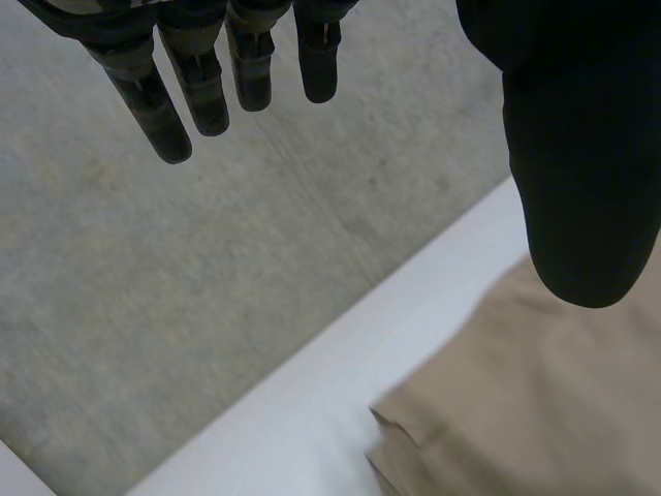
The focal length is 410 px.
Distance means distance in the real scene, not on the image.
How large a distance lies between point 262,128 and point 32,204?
348 mm

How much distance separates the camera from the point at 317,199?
2.230ft

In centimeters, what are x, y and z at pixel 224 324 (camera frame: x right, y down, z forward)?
(-16.9, 11.6, 64.1)

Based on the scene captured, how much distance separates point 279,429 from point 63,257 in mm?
393

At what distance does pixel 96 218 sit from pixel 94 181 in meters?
0.054

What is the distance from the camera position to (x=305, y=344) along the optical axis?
675mm

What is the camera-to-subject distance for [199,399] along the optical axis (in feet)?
2.075

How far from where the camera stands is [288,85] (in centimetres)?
66.2

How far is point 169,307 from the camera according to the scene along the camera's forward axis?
24.34 inches

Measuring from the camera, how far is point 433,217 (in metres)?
0.740

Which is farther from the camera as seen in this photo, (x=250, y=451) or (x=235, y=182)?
(x=235, y=182)

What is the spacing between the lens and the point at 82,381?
587mm

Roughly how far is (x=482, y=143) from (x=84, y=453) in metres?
0.840

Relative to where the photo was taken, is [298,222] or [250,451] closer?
[250,451]

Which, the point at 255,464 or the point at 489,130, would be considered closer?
the point at 255,464

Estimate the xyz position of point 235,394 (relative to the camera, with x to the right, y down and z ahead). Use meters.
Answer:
(-0.152, 0.228, 0.645)

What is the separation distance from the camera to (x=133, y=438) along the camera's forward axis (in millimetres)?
607
